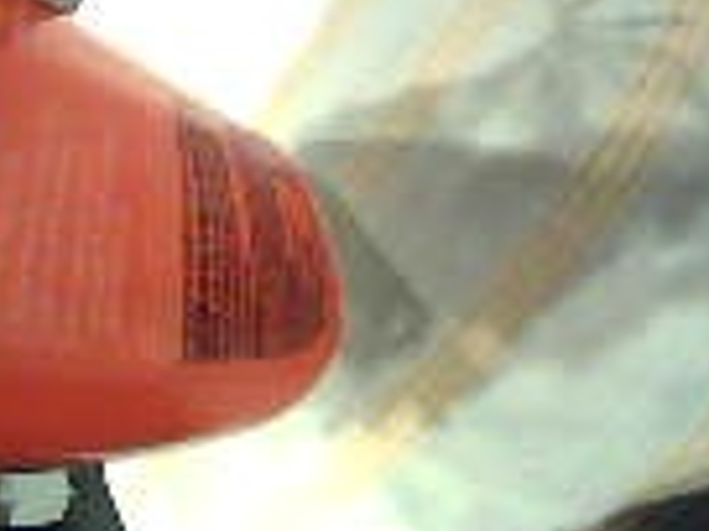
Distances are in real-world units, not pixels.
Input: Please estimate how far the spot at (503,413) lies from the spot at (565,424).
Output: 1.6 cm
Input: ok so the spot at (263,497) and the spot at (544,106), which one is further away from the camera in this shot
Output: the spot at (263,497)
Input: Estimate how far from the lens the spot at (565,424) is.
Output: 8.9 cm
Input: How far away from the viewer does the spot at (513,195) sit?
Output: 10.4 cm
